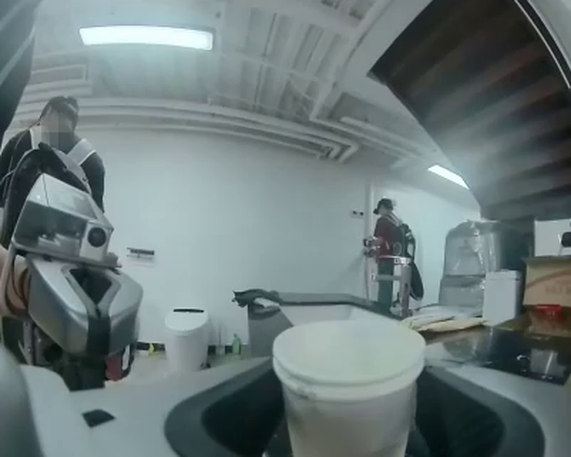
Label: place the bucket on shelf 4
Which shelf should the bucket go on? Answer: Shelf 4
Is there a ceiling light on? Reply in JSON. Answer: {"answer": "yes"}
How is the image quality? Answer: The image is somewhat soft and hazy, with wide-angle distortion.
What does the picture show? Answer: A wide-angle view of a white-walled room with a white bucket in front, robotic equipment on the left, and two people wearing harness-like gear.
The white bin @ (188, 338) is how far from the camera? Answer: 5.7 feet
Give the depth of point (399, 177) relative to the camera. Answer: 10.3 feet
